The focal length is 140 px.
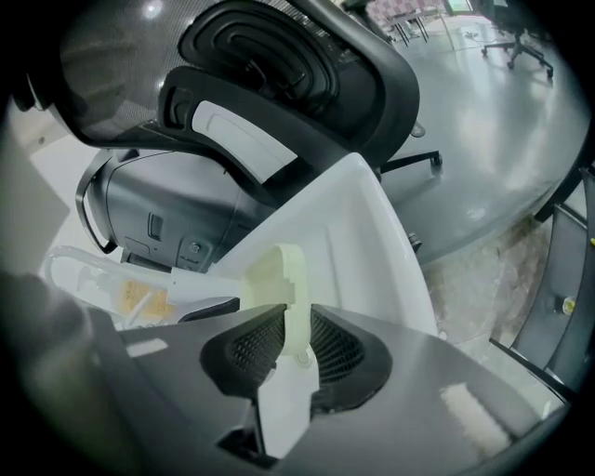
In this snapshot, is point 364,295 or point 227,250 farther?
point 227,250

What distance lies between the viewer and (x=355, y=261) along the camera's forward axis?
0.307 feet

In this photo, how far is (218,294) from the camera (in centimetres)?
17.9

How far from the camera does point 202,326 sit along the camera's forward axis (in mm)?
58

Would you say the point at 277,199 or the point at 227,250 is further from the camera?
the point at 227,250

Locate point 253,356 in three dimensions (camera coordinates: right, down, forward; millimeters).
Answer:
(-28, 74, 67)

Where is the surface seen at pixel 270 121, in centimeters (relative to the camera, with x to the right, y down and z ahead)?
(-3.9, -14.9, 15.1)

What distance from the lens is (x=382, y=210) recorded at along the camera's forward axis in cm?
8.2

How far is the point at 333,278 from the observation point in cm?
10.5

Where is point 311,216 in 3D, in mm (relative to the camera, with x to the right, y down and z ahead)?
(11, -18, 129)

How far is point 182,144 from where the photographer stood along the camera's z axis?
24.5 centimetres

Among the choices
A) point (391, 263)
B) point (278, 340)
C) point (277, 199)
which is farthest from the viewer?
point (277, 199)

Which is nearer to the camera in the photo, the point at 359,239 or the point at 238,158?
the point at 359,239

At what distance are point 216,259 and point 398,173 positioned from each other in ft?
2.688

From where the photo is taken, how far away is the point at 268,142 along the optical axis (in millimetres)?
175

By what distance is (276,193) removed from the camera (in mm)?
273

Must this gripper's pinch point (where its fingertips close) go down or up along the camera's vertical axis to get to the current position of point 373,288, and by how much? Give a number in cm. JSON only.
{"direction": "up", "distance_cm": 1.9}

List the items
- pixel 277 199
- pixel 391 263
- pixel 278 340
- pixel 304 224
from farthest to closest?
pixel 277 199 → pixel 304 224 → pixel 278 340 → pixel 391 263

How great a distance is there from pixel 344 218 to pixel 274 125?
156 millimetres

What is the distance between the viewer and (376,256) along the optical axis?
0.082 m

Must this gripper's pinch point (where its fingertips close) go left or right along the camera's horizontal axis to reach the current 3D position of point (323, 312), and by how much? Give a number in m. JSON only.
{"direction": "right", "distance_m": 0.023}

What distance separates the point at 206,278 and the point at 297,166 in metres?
0.224

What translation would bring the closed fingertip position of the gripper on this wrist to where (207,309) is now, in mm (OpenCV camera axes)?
(-112, 42, 43)

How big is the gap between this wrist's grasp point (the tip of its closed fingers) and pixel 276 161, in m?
0.192

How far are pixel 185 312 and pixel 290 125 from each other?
27.5cm

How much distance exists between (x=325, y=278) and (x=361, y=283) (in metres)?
0.031
